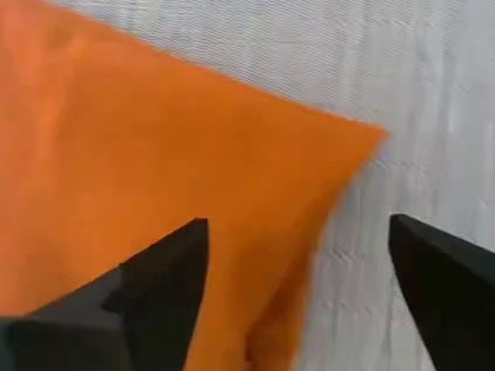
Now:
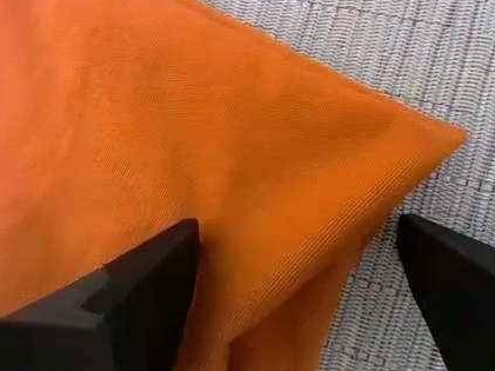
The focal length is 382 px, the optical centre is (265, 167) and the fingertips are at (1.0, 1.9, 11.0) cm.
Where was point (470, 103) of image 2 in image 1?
[388, 104]
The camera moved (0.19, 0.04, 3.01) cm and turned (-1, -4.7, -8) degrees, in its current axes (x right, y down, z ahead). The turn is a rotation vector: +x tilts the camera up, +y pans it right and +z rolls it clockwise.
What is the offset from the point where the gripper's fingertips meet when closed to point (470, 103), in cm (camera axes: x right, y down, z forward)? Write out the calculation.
Match in image 1: (388, 104)
Lens distortion: small
Corrected for the turn = (388, 104) rotated by (1, 4.7, 8) degrees = (432, 116)
Disparity in x = 432 − 470 = -38 px
Pixels from centre = 432 − 265 = 167 px
Depth = (focal length × move right − pixels from centre × move ahead) / disparity = (382 × 0.19 − 167 × 3.01) / (-38) = (72.58 − 502.67) / (-38) = -430.09 / (-38) = 11.3 cm
Right of the camera = (x − centre x) × depth / focal length = (470 − 265) × 11.3 / 382 = 6.1 cm
Down from the camera = (y − centre y) × depth / focal length = (103 − 167) × 11.3 / 382 = -1.9 cm
Offset = (right, down, depth) − fingertips = (6.1, -1.9, 11.3) − (1.0, 1.9, 11.0) = (5.1, -3.8, 0.3) cm
Would the fingertips close on that exact spot? no
